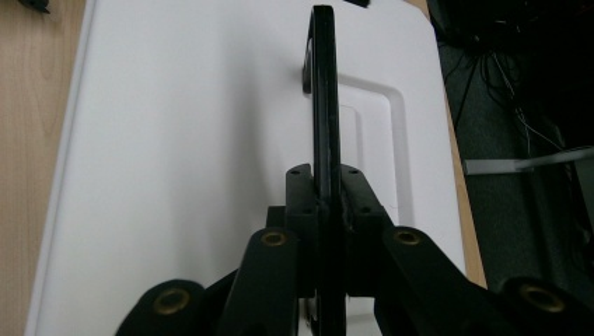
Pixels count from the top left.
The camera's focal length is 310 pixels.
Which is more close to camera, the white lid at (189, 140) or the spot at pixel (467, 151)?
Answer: The white lid at (189, 140) is closer to the camera.
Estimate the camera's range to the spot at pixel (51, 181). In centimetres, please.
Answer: Close to 24.3 centimetres.
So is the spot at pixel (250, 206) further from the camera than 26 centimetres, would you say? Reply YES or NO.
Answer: NO
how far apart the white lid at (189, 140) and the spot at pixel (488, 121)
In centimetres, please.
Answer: Approximately 165.6 centimetres.
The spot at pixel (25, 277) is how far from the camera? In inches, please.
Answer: Depth: 9.0 inches.
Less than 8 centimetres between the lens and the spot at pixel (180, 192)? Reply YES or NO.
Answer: NO
